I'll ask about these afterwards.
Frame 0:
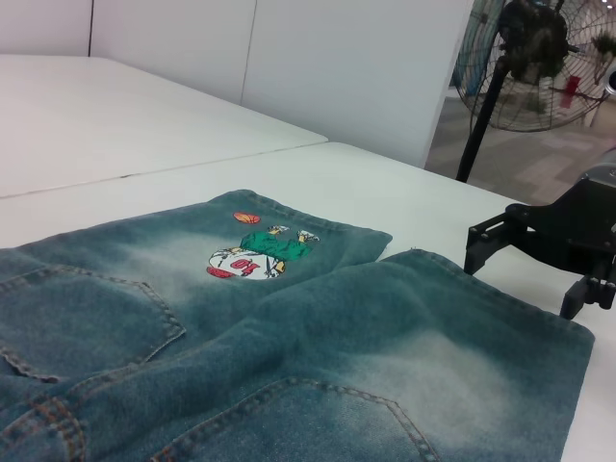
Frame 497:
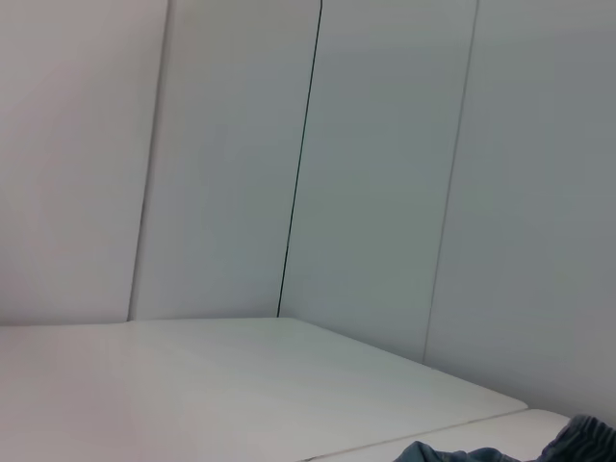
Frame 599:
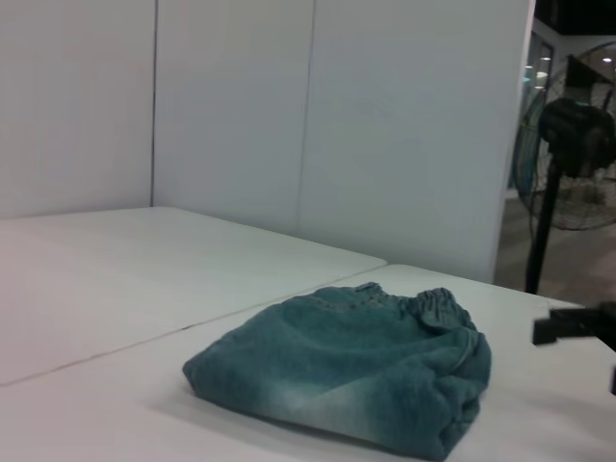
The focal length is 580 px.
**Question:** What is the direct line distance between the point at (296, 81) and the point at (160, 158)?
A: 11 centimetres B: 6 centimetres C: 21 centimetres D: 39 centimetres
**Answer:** D

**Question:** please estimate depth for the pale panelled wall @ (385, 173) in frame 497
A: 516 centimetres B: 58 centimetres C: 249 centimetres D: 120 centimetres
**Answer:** D

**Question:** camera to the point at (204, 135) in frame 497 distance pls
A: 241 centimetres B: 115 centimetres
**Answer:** B

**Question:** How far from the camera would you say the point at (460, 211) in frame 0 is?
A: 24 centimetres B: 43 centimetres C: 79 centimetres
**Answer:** C

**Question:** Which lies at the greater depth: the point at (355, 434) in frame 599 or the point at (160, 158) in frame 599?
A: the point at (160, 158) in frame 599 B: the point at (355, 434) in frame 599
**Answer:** A

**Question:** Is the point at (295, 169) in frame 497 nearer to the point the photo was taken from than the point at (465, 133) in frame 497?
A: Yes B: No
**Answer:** B

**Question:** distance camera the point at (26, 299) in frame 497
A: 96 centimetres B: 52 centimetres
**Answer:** A

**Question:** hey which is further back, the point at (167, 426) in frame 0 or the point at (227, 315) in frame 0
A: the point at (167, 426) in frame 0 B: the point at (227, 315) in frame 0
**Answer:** B

